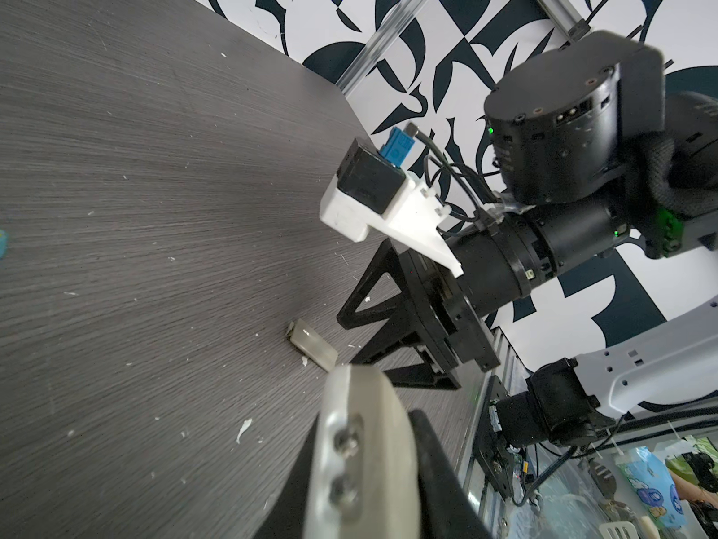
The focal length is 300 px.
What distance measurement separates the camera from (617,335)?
24.49 inches

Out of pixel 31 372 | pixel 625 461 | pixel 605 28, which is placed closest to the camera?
pixel 31 372

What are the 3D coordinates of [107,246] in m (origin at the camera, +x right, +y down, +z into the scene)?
(-0.165, -0.014, 0.204)

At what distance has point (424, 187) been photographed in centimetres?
18.0

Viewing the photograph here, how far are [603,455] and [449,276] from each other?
759 millimetres

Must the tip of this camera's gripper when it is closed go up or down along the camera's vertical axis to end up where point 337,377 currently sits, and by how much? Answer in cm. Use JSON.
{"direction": "up", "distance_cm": 2.4}

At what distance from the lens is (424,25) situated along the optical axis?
70.5 cm

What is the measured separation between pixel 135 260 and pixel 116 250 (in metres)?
0.012

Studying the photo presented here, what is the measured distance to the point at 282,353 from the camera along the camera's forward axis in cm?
26.1

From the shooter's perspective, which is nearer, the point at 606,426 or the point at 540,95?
the point at 540,95

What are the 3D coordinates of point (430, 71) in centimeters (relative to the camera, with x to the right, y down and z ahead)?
(17.5, -45.4, 71.7)

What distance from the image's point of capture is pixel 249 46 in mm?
510

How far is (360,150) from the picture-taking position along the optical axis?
0.506ft

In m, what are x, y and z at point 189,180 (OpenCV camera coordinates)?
(-0.155, -0.077, 0.279)

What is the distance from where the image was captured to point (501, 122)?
14.0 cm

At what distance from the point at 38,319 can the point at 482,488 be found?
437mm

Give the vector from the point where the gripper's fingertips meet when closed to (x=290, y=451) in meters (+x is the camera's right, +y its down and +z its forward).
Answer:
(-0.052, 0.076, 0.130)

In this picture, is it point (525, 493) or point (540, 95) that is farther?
point (525, 493)

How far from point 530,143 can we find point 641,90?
1.95 inches

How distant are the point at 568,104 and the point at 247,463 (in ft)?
0.839

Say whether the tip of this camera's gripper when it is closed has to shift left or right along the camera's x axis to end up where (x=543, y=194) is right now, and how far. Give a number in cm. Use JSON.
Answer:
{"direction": "right", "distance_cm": 9.5}

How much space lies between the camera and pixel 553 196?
153 millimetres

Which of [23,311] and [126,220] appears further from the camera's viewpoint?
[126,220]

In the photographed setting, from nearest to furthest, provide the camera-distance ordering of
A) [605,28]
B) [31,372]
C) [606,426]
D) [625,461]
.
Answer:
[31,372]
[606,426]
[605,28]
[625,461]

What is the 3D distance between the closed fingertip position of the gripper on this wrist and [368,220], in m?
0.104

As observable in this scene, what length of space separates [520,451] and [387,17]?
892 millimetres

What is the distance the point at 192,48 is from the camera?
384 millimetres
